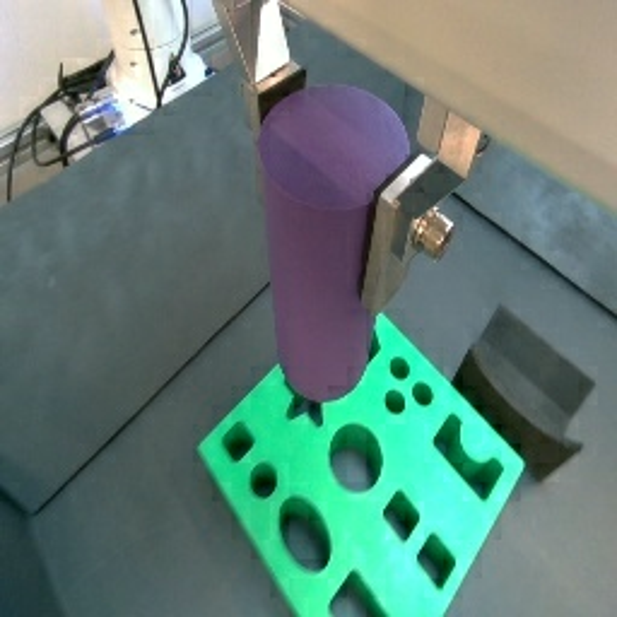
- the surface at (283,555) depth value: 32.7 centimetres
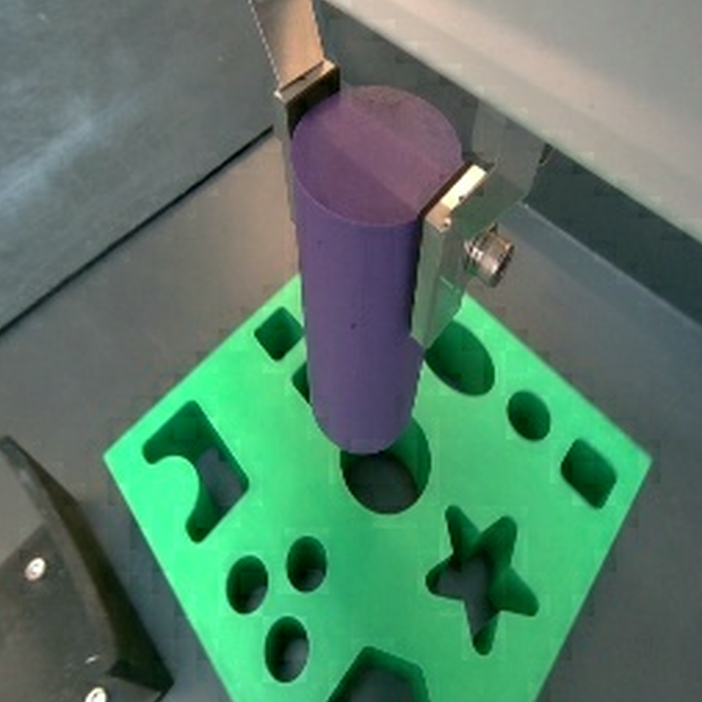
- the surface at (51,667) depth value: 24.0 centimetres
